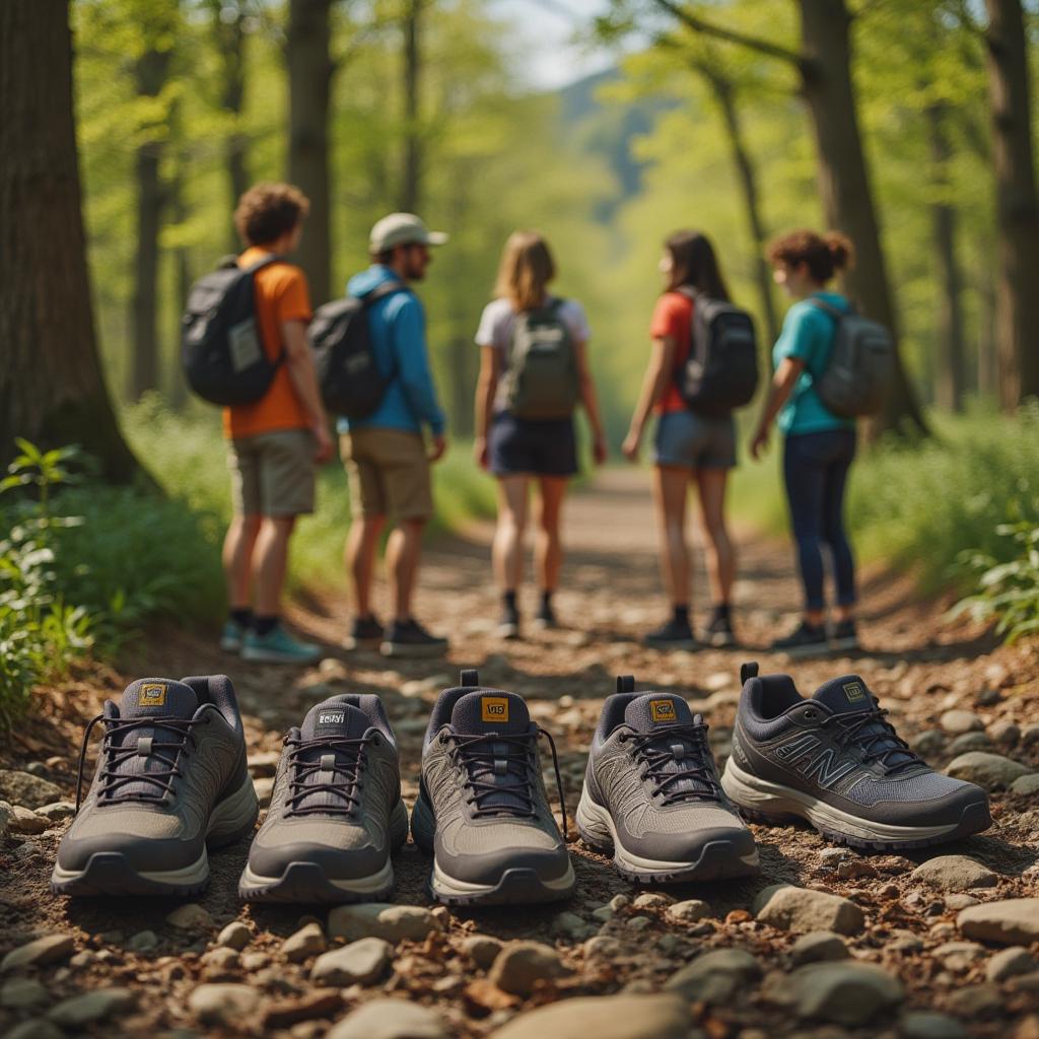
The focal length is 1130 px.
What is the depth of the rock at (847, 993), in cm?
202.7
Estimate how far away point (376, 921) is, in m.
2.447
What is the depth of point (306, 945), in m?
2.359
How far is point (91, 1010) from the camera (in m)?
2.055
